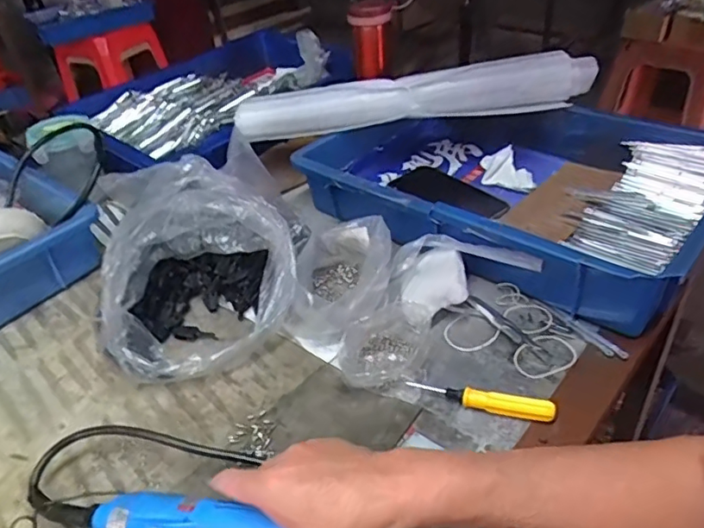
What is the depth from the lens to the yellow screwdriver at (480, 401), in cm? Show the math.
Edges: (405, 384), (556, 408)
True size across the view ≈ 12.4 cm
Size in pixels = √((556 − 405)² + (408 − 384)²) = 153 px
Focal length ≈ 560 px
Depth = focal length × true size / size in pixels = 560 × 12.4 / 153 = 45.4 cm
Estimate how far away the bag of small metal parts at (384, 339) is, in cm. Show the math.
Edges: (340, 348), (426, 348)
True size across the view ≈ 7.5 cm
Size in pixels = 426 − 340 = 86 px
Depth = focal length × true size / size in pixels = 560 × 7.5 / 86 = 48.8 cm
